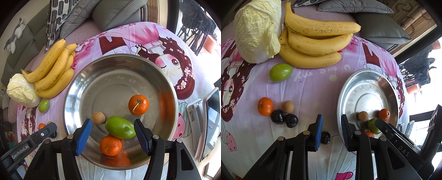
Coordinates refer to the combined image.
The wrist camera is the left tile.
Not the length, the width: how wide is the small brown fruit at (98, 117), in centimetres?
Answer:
2.8 cm
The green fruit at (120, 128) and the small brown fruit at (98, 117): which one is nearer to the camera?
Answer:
the green fruit
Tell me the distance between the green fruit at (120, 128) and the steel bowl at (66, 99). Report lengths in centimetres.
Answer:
13.4 cm
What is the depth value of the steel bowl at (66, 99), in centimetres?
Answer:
17.6 cm
